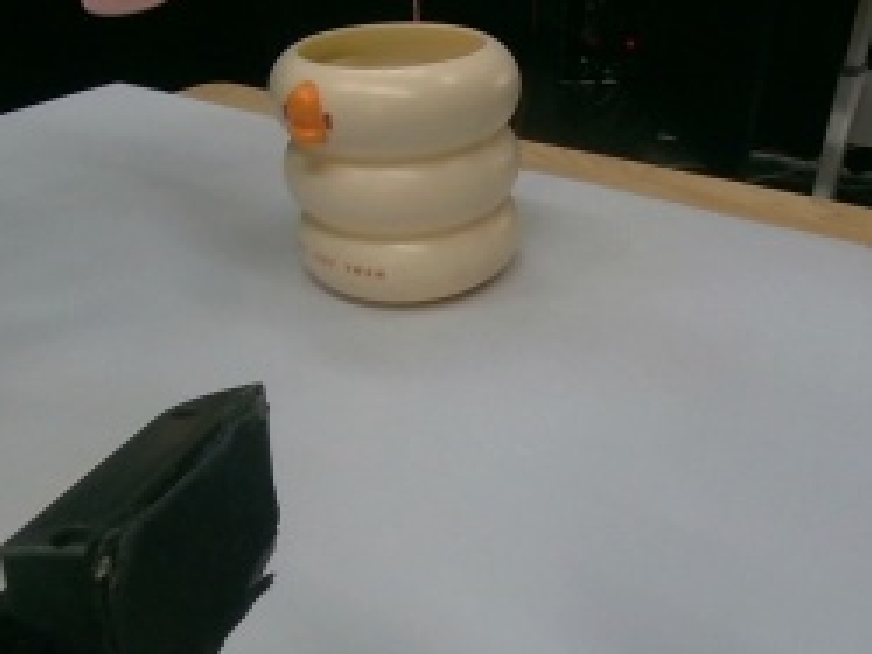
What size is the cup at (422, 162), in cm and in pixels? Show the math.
True size ≈ 9.5 cm
Edge pixels: (285, 162), (516, 162)
Apparent size = 516 − 285 = 231 px
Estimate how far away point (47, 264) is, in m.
0.373
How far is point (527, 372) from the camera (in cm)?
29.4
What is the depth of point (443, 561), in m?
0.219
